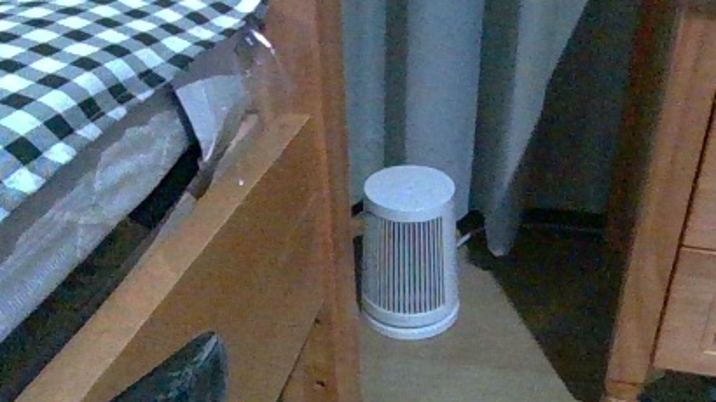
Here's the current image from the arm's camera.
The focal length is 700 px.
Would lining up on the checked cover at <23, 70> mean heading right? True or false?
false
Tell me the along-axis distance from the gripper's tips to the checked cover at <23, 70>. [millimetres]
189 mm from the fingertips.
